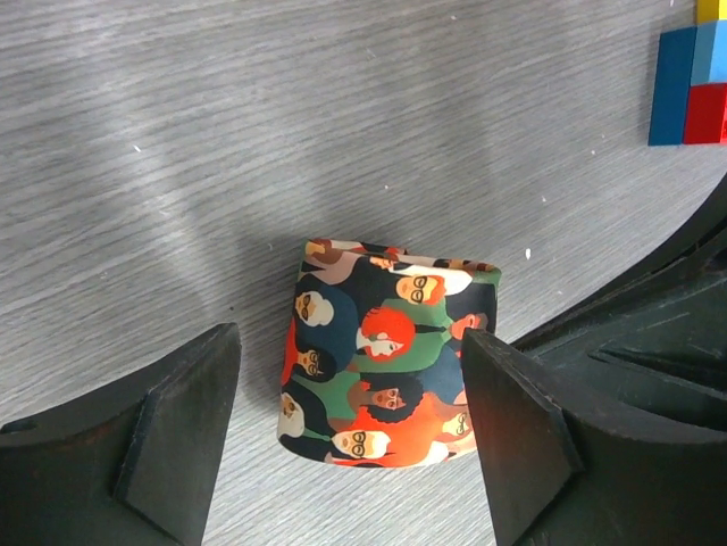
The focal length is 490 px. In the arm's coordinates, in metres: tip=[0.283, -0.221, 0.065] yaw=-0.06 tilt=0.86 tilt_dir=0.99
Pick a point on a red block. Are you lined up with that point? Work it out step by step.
Red block: pixel (726, 105)
Going straight down, the gripper lands at: (330, 326)
Gap right in the picture ≈ 0.237 m
Gap up in the picture ≈ 0.090 m
Picture right, in the arm's axes = (cos(yaw), sin(yaw)) = (cos(-0.06), sin(-0.06)) = (0.998, -0.060)
Picture up, in the arm's axes = (-sin(yaw), cos(yaw)) = (0.060, 0.998)
Move = gap right * picture right + gap up * picture up = 0.237 * (0.998, -0.060) + 0.090 * (0.060, 0.998) = (0.242, 0.076) m
Goal = tip + move = (0.283, -0.221) + (0.242, 0.076) = (0.525, -0.145) m
Length of the move = sqrt(0.242^2 + 0.076^2) = 0.254 m
Lined up (within 0.02 m)? 0.254 >= 0.02, so no
